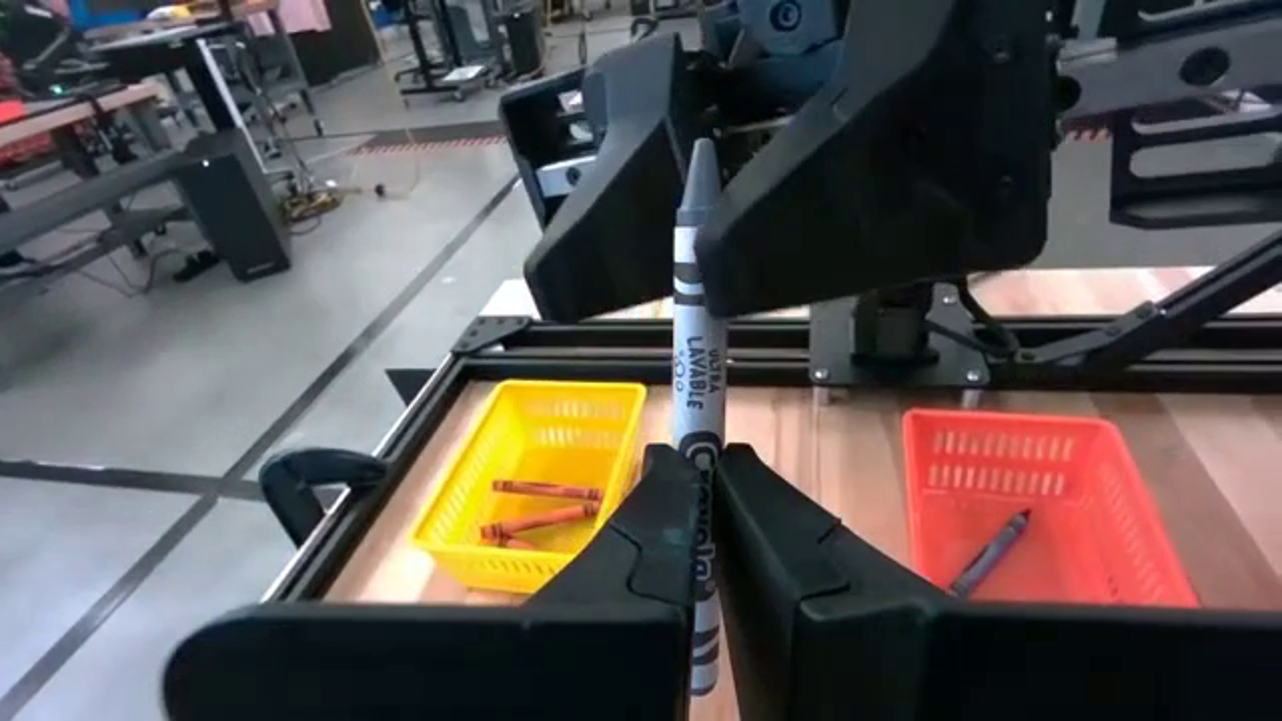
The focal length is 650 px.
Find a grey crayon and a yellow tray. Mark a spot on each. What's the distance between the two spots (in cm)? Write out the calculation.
Grey crayon: pixel (696, 329), depth: about 9.7 cm
Yellow tray: pixel (553, 431), depth: about 48.7 cm
Difference in the image plane: about 9.4 cm
Depth difference = 48.7 - 9.7 = 39.0 cm
Straight-line distance = sqrt(difference in the image plane^2 + depth difference^2) = sqrt(9.4^2 + 39.0^2) = 40.1 cm
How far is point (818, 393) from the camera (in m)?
0.499
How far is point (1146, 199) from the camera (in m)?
0.128
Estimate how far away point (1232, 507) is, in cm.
37.3
